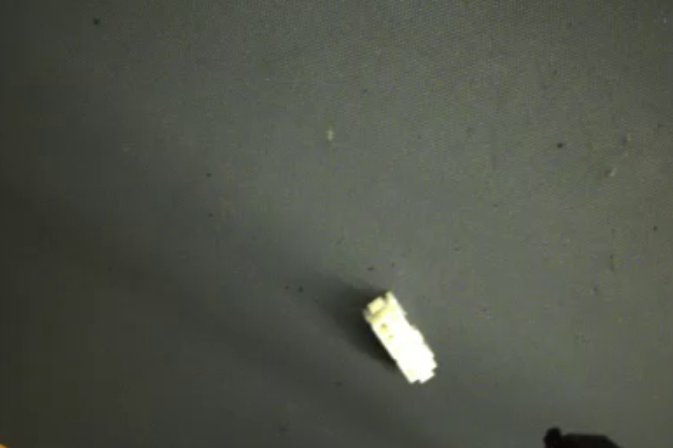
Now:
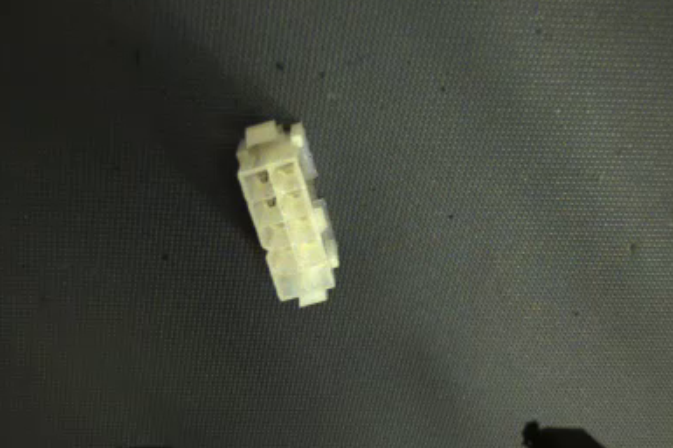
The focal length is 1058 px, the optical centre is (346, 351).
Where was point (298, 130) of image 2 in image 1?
[390, 295]
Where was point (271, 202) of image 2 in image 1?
[390, 336]
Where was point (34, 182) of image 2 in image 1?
[261, 368]
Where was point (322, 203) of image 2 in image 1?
[415, 327]
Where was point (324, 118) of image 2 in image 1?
[401, 284]
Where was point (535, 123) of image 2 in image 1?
[511, 246]
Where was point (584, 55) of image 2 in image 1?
[523, 203]
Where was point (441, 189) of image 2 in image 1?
[474, 298]
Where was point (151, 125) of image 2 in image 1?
[311, 318]
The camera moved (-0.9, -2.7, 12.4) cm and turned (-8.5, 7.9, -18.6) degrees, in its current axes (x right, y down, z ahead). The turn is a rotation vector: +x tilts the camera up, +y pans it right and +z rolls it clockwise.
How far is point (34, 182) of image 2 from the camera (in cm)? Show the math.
In image 1: (261, 368)
Lens distortion: small
With the camera's turn undone = (261, 368) rotated by (8.5, -7.9, 18.6) degrees = (137, 158)
Shift in x = 137 - 34 = 103 px
Pixels from centre = 137 - 346 = -209 px
Depth = (focal length · move right - pixels from centre · move ahead) / shift = (1058 · (-0.9) - (-209) · 12.4) / 103 = (-952.2 - (-2591.6)) / 103 = 1639.4 / 103 = 15.9 cm
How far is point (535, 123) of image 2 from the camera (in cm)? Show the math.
In image 1: (511, 246)
Lens distortion: small
With the camera's turn undone = (511, 246) rotated by (8.5, -7.9, 18.6) degrees = (419, 125)
Shift in x = 419 - 535 = -116 px
Pixels from centre = 419 - 346 = 73 px
Depth = (focal length · move right - pixels from centre · move ahead) / shift = (1058 · (-0.9) - 73 · 12.4) / (-116) = (-952.2 - 905.2) / (-116) = -1857.4 / (-116) = 16.0 cm
